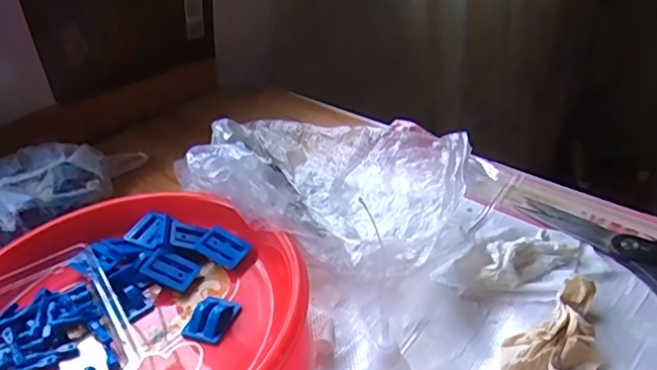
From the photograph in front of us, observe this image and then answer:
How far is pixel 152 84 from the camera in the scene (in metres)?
0.807

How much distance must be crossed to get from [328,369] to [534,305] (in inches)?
6.80

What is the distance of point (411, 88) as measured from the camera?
1.445 meters

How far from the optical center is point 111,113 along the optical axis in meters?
0.780

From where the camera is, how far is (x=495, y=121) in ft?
5.191

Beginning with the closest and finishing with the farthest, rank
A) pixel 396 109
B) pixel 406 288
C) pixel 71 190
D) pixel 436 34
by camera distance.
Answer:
pixel 406 288, pixel 71 190, pixel 436 34, pixel 396 109

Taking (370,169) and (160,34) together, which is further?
(160,34)

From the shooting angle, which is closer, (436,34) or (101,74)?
(101,74)

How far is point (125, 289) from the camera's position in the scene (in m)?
0.490

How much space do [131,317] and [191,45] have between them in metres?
0.461

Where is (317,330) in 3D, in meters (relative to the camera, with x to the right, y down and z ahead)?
(-0.009, 0.119, 0.460)

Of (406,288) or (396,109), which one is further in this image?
(396,109)

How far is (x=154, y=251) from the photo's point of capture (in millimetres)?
520

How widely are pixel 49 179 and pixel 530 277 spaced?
1.627 ft

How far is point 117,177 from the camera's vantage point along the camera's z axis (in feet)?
2.238

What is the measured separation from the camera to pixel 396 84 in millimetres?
1439

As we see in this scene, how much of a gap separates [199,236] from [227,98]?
375mm

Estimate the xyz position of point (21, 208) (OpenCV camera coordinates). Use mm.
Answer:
(-305, 23, 559)

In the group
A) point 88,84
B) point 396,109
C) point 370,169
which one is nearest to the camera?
point 370,169

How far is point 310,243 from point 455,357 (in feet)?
0.511

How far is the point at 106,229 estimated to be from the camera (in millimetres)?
581

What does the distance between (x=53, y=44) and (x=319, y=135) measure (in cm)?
36.8

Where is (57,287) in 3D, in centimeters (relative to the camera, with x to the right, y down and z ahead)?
(-24.5, 9.3, 51.0)
